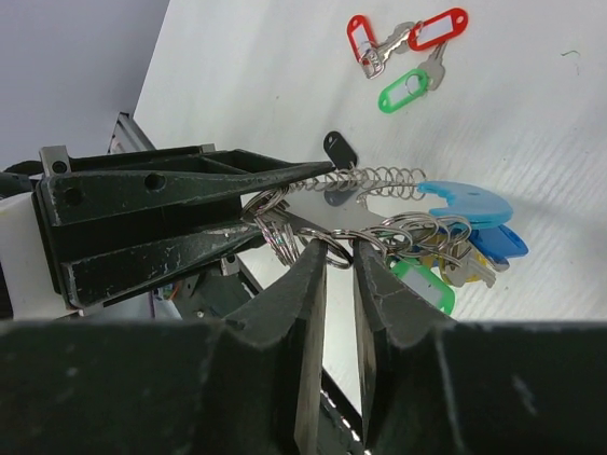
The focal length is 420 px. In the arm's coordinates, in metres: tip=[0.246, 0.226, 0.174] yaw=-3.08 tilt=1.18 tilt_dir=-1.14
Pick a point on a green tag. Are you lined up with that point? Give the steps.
Green tag: pixel (421, 279)
Going straight down, the gripper lands at: (397, 247)
Gap right in the image ≈ 0.005 m
Gap up in the image ≈ -0.013 m
Image right, in the arm's axes = (cos(yaw), sin(yaw)) = (cos(-3.08), sin(-3.08)) = (-0.998, -0.062)
Image up, in the arm's axes = (-sin(yaw), cos(yaw)) = (0.062, -0.998)
Move = gap right · image right + gap up · image up = 0.005 · (-0.998, -0.062) + (-0.013) · (0.062, -0.998) = (-0.006, 0.013) m
New position = tip + move = (0.246, 0.226) + (-0.006, 0.013) = (0.240, 0.239) m
Distance to move = √((-0.006)² + 0.013²) = 0.014 m
Lined up (within 0.02 m)? 0.014 < 0.02, so yes
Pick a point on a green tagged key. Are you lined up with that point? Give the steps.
Green tagged key: pixel (408, 87)
Going straight down, the gripper lands at: (397, 247)
Gap right in the image ≈ -0.067 m, after correcting for the viewing angle (in raw pixels, the point is right of the landing spot)
Gap up in the image ≈ 0.127 m
Image right, in the arm's axes = (cos(yaw), sin(yaw)) = (cos(-3.08), sin(-3.08)) = (-0.998, -0.062)
Image up, in the arm's axes = (-sin(yaw), cos(yaw)) = (0.062, -0.998)
Move = gap right · image right + gap up · image up = -0.067 · (-0.998, -0.062) + 0.127 · (0.062, -0.998) = (0.075, -0.123) m
New position = tip + move = (0.246, 0.226) + (0.075, -0.123) = (0.321, 0.103) m
Distance to move = √(0.075² + (-0.123)²) = 0.144 m
Lined up (within 0.02 m)? 0.144 ≥ 0.02, so no
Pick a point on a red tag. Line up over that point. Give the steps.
Red tag: pixel (451, 23)
Going straight down, the gripper lands at: (397, 247)
Gap right in the image ≈ -0.031 m, after correcting for the viewing angle (in raw pixels, the point is right of the landing spot)
Gap up in the image ≈ 0.169 m
Image right, in the arm's axes = (cos(yaw), sin(yaw)) = (cos(-3.08), sin(-3.08)) = (-0.998, -0.062)
Image up, in the arm's axes = (-sin(yaw), cos(yaw)) = (0.062, -0.998)
Move = gap right · image right + gap up · image up = -0.031 · (-0.998, -0.062) + 0.169 · (0.062, -0.998) = (0.041, -0.167) m
New position = tip + move = (0.246, 0.226) + (0.041, -0.167) = (0.287, 0.059) m
Distance to move = √(0.041² + (-0.167)²) = 0.172 m
Lined up already (within 0.02 m)? 0.172 ≥ 0.02, so no
